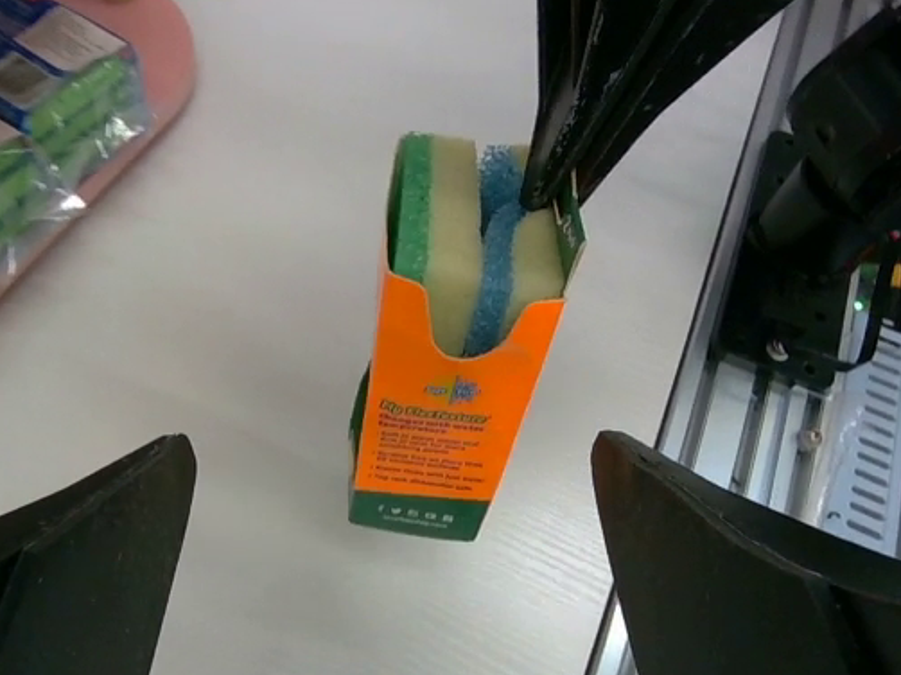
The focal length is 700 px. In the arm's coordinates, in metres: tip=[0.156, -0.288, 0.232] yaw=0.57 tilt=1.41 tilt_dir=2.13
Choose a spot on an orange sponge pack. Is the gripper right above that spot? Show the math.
Orange sponge pack: at (458, 404)
Going straight down, the gripper lands at: (373, 632)
Offset right in the picture ≈ 0.021 m
Offset up in the picture ≈ 0.031 m
Picture right, in the arm's axes = (cos(yaw), sin(yaw)) = (cos(0.57), sin(0.57)) = (0.842, 0.540)
Picture up, in the arm's axes = (-sin(yaw), cos(yaw)) = (-0.540, 0.842)
Move = offset right × picture right + offset up × picture up = 0.021 × (0.842, 0.540) + 0.031 × (-0.540, 0.842) = (0.001, 0.037) m
Goal = tip + move = (0.156, -0.288) + (0.001, 0.037) = (0.157, -0.251) m
Distance to move = √(0.001² + 0.037²) = 0.037 m
Lined up (within 0.02 m)? 0.037 ≥ 0.02, so no
